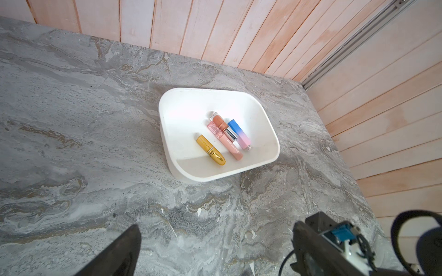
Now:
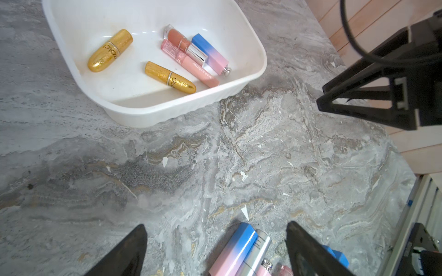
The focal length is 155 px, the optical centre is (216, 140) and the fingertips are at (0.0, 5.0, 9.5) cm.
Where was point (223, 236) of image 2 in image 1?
out of view
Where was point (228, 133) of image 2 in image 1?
[244, 196]
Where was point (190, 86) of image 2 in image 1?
[222, 159]
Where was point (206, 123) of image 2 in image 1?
[230, 185]
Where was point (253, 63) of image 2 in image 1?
[268, 147]
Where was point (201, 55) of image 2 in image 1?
[233, 135]
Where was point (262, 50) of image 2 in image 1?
[277, 142]
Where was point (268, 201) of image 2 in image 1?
[271, 261]
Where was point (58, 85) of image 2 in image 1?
[142, 144]
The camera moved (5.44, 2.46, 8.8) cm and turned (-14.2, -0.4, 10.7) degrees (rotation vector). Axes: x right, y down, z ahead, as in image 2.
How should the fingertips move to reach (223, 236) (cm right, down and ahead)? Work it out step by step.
Same point in image 1: out of view, so can't triangulate
Estimated depth ≈ 20.2 cm
Right of the camera ≈ 0.9 cm
Down from the camera ≈ 11.7 cm
From the fingertips = (right, down, depth) − fingertips = (0.9, 11.7, 20.2) − (0.0, 5.0, 9.5) = (0.9, 6.7, 10.7) cm
Between the fingers? no
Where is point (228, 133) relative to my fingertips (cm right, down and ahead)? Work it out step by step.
Same point in image 1: (244, 196)
Lens distortion: small
With the camera's turn undone = (244, 196) rotated by (14.2, 0.4, -10.7) degrees = (250, 150)
Disparity in x = 250 − 228 = 22 px
Pixels from centre = 250 − 216 = 34 px
Depth = (focal length × move right − pixels from centre × move ahead) ÷ disparity = (155 × 5.44 − 34 × 8.8) ÷ 22 = (843.2 − 299.2) ÷ 22 = 544 ÷ 22 = 24.7 cm
Right of the camera ≈ 1.8 cm
Down from the camera ≈ -1.0 cm
From the fingertips = (right, down, depth) − fingertips = (1.8, -1.0, 24.7) − (0.0, 5.0, 9.5) = (1.8, -6.0, 15.2) cm
Between the fingers? no
